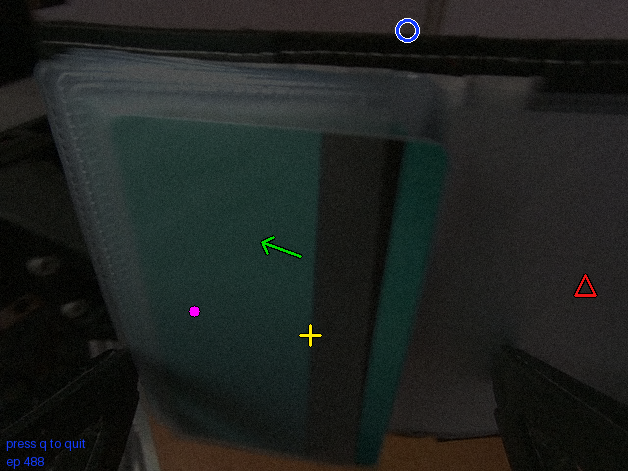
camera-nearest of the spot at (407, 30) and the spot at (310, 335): The spot at (310, 335)
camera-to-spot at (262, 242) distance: 0.069 metres
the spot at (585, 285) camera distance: 0.084 metres
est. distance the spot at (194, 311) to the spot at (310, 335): 0.024 metres
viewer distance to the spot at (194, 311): 0.080 metres
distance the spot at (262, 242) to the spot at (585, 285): 0.071 metres
